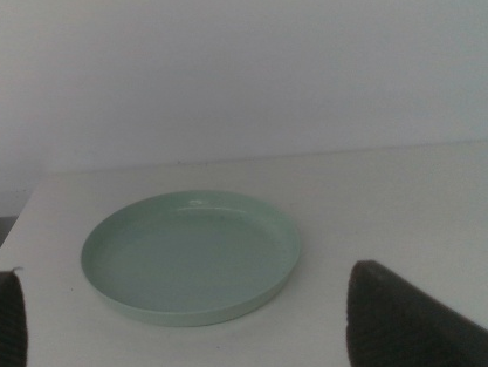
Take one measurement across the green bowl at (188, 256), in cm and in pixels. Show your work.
Real span ≈ 17.7 cm
Edges: (81, 258), (296, 258)
Span in the image = 296 − 81 = 215 px
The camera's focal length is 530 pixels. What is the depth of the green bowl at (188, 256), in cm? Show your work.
Depth = focal length × real span / span in the image = 530 × 17.7 / 215 = 43.6 cm
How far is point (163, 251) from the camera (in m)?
0.47
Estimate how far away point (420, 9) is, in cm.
55.4
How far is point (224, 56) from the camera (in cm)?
58.4
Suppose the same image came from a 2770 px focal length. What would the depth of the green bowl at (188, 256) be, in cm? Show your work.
Depth = focal length × real span / span in the image = 2770 × 17.7 / 215 = 228.0 cm
